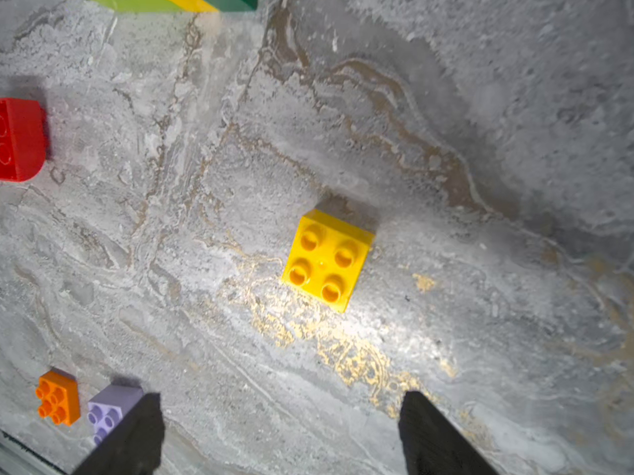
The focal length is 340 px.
**Question:** How far off is the yellow square brick at (331, 245) from the hand's fingertips, in centimeters?
**Answer:** 6.7 cm

**Question:** How far off is the lilac brick at (114, 399) from the hand's fingertips, in centimeters?
**Answer:** 18.6 cm

